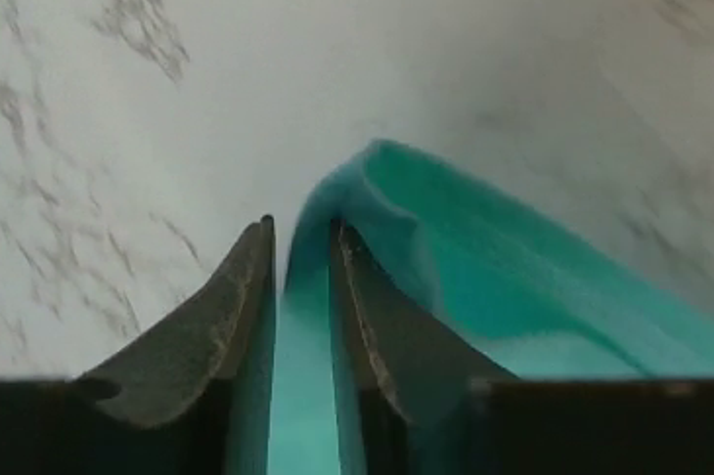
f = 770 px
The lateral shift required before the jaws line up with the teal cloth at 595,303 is 2.5 in to the right.
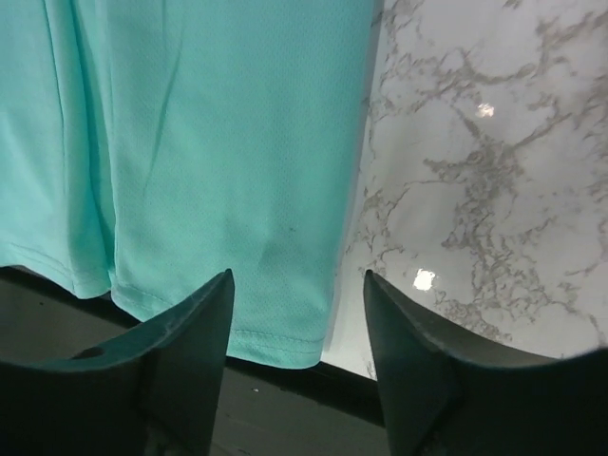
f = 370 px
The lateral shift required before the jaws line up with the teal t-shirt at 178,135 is 2.2 in to the left.
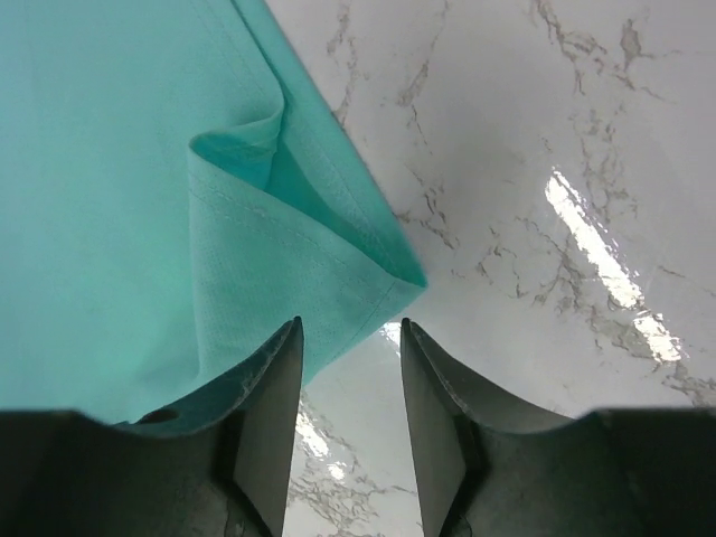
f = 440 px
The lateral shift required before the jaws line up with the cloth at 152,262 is 3.7 in to the left.
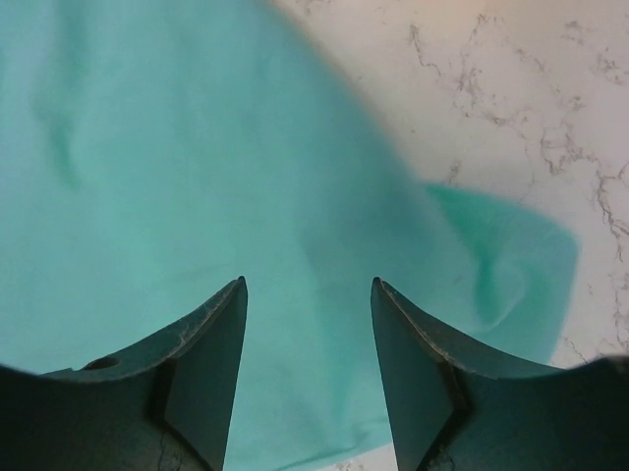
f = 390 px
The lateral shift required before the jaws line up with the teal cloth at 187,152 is 2.7 in to the left.
